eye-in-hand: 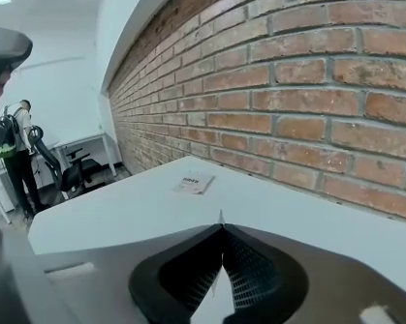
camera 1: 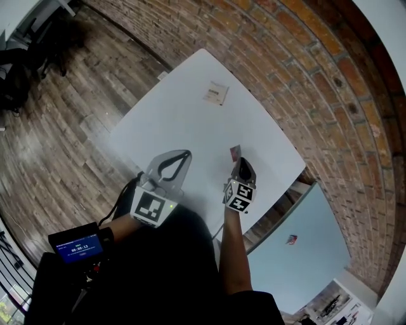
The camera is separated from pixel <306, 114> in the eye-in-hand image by 23.9 cm.
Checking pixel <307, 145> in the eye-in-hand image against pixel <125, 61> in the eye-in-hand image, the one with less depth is pixel <307, 145> in the eye-in-hand image.
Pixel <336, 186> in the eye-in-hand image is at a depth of 22.7 cm.
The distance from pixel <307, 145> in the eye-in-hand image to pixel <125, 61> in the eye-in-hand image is 146.9 cm.
